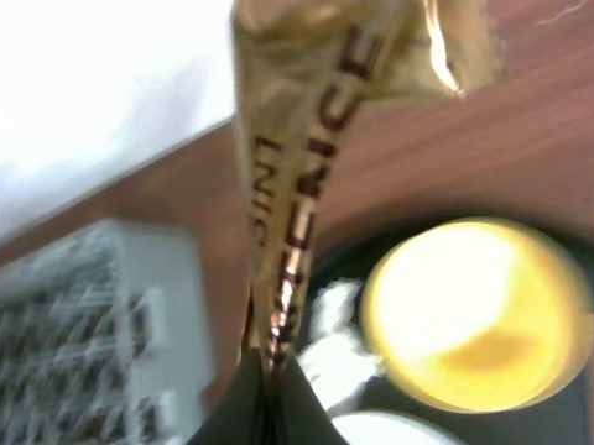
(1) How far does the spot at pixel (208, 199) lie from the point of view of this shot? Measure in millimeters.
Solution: about 445 mm
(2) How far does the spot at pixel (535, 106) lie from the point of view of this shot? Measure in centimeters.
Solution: about 31.6 cm
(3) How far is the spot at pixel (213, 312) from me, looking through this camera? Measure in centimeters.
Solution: about 42.2 cm
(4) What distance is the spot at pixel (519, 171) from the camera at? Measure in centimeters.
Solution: about 31.6 cm
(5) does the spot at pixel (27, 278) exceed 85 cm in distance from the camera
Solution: no
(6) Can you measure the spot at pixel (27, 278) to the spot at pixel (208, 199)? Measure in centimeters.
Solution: about 21.9 cm
